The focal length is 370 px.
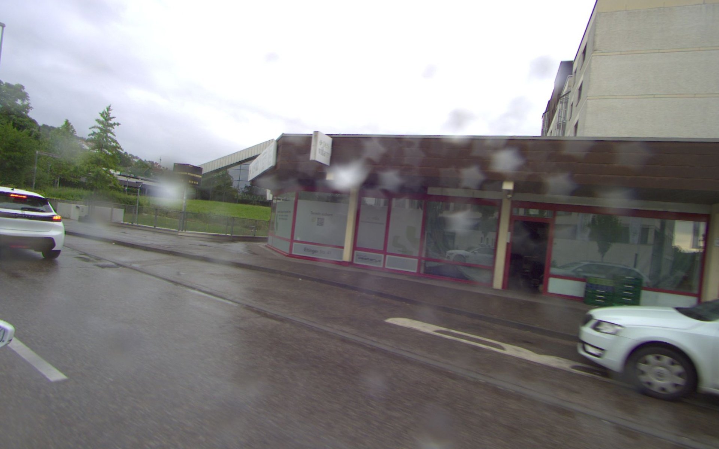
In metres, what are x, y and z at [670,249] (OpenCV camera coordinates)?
(8.44, 0.40, 10.06)

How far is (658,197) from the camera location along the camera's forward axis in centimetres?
953

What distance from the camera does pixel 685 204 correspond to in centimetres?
991

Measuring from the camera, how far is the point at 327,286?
9.24 meters

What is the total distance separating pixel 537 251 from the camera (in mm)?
14440

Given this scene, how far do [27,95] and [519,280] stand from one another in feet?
130

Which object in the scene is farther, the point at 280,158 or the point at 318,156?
the point at 280,158

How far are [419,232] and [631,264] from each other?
605cm

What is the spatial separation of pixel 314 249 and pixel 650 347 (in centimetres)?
1086

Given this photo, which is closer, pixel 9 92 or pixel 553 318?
pixel 553 318

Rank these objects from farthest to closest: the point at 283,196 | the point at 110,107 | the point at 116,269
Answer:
the point at 110,107 > the point at 283,196 > the point at 116,269

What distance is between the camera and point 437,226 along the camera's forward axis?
1236 cm

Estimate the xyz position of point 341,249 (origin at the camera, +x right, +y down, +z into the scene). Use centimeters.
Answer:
(-70, 52, 1347)

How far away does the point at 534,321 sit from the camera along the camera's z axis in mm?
7337

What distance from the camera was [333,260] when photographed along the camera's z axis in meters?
13.6

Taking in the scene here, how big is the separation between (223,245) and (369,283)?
31.7ft

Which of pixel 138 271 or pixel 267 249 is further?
pixel 267 249

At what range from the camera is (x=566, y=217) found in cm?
1100

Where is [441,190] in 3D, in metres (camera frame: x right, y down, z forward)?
(2.68, -1.40, 12.28)

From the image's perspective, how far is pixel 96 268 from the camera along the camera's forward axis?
831cm

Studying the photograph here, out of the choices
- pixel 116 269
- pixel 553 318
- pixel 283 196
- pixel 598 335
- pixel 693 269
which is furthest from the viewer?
pixel 283 196

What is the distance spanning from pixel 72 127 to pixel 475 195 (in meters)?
76.3

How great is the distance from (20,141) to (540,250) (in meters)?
30.9
